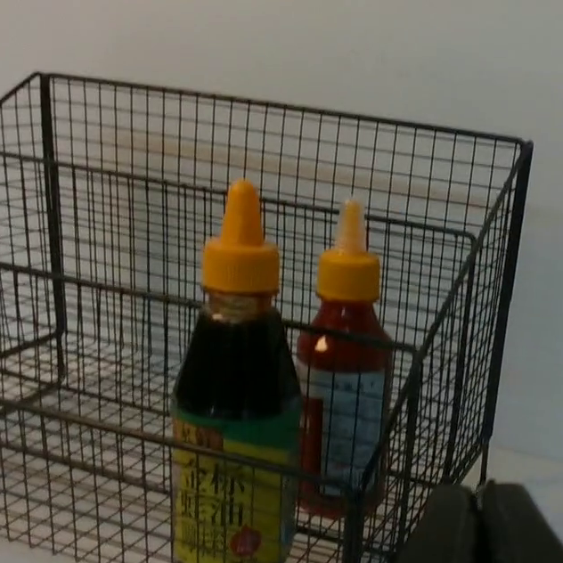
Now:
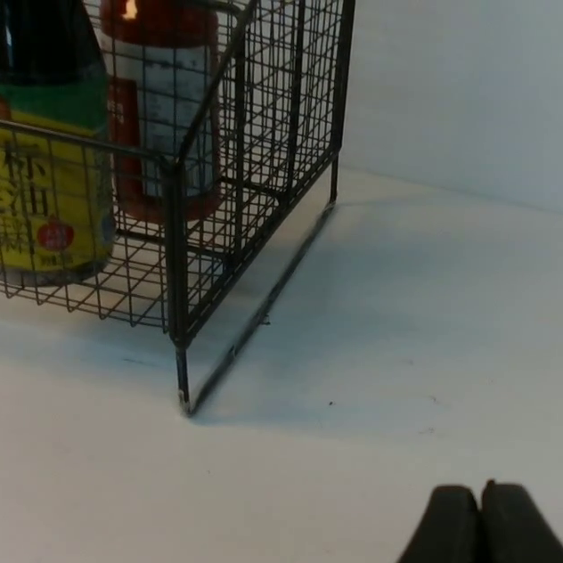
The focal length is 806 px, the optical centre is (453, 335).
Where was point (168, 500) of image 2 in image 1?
out of view
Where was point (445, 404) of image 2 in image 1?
out of view
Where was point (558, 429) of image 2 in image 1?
out of view
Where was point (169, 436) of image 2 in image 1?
out of view
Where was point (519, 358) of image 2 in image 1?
out of view
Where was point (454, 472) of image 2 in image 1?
out of view
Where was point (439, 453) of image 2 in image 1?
out of view
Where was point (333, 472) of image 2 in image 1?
out of view
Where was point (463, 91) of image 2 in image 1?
out of view
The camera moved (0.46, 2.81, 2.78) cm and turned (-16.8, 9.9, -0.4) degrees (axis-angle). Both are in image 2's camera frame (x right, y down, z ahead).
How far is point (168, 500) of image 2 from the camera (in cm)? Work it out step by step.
Match in image 1: out of view, so can't triangulate
Depth ≈ 31.6 cm
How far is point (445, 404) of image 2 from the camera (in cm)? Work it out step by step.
Match in image 1: out of view, so can't triangulate
Depth ≈ 39.2 cm
